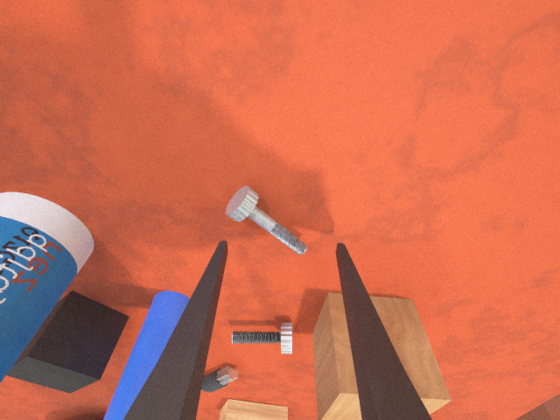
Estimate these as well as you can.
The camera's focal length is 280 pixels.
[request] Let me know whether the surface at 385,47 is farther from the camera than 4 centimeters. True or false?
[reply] true
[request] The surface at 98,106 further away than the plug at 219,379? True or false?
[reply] false
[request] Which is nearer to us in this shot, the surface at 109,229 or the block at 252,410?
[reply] surface at 109,229
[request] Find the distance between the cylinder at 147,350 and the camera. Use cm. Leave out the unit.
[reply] 14.2
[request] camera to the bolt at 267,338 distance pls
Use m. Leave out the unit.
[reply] 0.180
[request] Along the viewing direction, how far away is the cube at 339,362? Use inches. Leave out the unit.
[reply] 5.4
